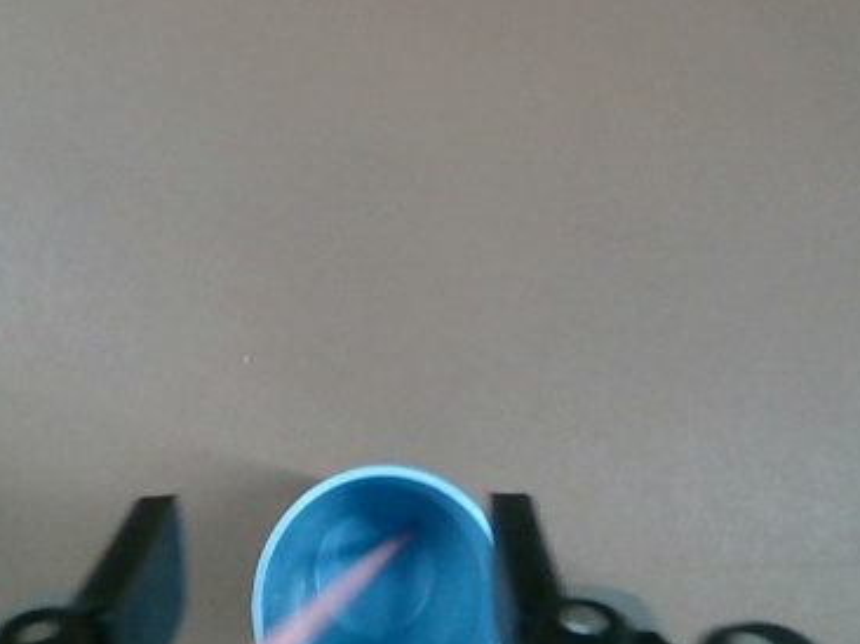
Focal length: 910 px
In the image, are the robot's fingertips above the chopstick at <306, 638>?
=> yep
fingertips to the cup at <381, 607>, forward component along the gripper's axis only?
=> 7.4 in
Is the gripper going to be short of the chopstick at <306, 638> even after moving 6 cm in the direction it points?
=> yep
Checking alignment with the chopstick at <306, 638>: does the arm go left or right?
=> left
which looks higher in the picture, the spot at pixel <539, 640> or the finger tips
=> the finger tips
